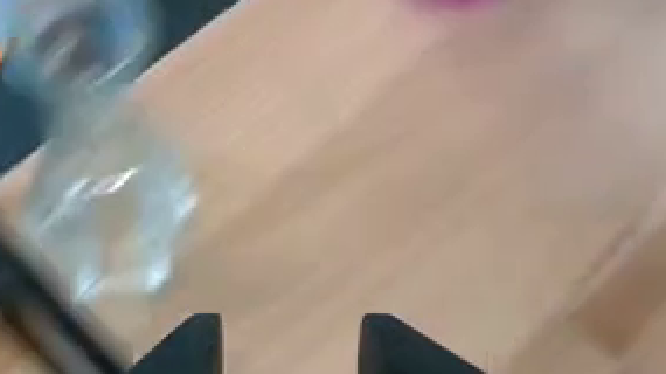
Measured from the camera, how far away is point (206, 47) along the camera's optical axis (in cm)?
34.4

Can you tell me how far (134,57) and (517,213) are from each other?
201 mm

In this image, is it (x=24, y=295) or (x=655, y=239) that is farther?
(x=655, y=239)

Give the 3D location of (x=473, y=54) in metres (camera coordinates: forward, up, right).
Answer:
(0.371, 0.062, 0.064)

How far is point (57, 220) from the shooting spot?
248 millimetres

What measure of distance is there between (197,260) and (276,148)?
6.2 centimetres

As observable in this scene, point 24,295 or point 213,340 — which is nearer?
point 213,340

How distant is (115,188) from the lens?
250mm

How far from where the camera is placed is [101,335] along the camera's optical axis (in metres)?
0.276

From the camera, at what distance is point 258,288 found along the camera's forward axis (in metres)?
0.299

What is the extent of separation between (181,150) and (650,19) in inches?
9.67

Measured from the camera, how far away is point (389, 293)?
310 millimetres

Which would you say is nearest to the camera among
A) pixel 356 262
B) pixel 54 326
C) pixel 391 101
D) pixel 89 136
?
pixel 89 136

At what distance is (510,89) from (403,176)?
0.238 ft

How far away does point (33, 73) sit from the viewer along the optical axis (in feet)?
0.608

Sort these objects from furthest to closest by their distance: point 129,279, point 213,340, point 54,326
point 129,279, point 54,326, point 213,340

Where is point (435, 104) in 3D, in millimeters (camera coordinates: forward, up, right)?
(355, 37, 45)

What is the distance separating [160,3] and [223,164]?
1330 mm

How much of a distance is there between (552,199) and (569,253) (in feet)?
0.083

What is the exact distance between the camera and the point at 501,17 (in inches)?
15.15

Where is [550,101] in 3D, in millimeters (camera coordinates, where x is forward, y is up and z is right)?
(368, 39, 98)

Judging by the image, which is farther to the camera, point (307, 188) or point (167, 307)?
point (307, 188)

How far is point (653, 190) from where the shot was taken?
1.171 ft
